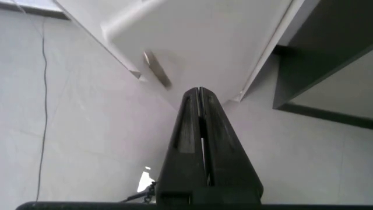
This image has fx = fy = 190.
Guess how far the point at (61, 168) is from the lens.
around 1024 millimetres
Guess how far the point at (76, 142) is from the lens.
around 1032 millimetres
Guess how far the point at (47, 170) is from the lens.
around 1039 millimetres
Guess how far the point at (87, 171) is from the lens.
around 989 millimetres
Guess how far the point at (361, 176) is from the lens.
around 767 millimetres
